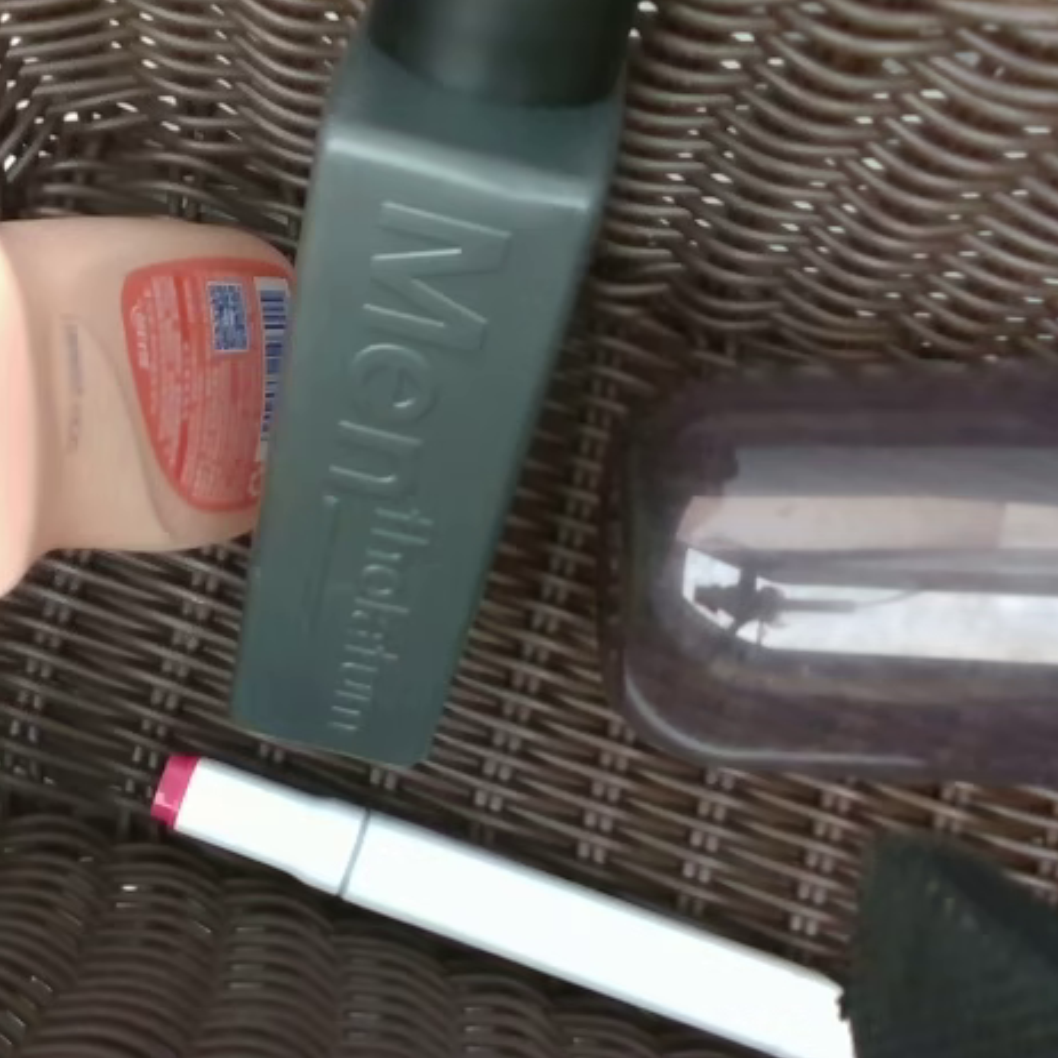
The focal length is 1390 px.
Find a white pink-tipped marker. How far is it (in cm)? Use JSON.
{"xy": [508, 910], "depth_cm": 25.0}
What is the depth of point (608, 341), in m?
0.262
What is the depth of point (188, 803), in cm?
25.1
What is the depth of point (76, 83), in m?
0.254
